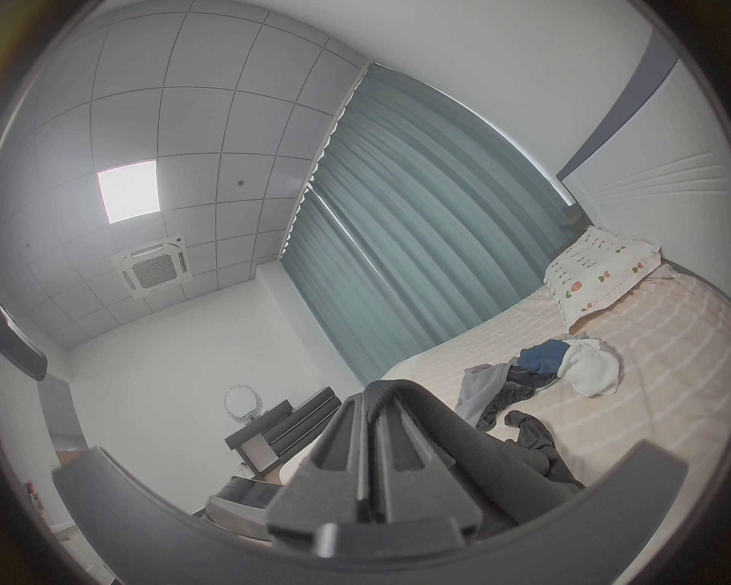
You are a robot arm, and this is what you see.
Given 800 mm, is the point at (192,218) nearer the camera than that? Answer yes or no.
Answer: No.
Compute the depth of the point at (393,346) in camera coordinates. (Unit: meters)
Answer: 2.355 m.
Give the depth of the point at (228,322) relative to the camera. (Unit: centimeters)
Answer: 283.9 cm.
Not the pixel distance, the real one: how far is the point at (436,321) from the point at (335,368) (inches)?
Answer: 73.3 in.
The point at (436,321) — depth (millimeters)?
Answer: 1882 mm.
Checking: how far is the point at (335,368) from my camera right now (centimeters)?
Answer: 299.5 cm.
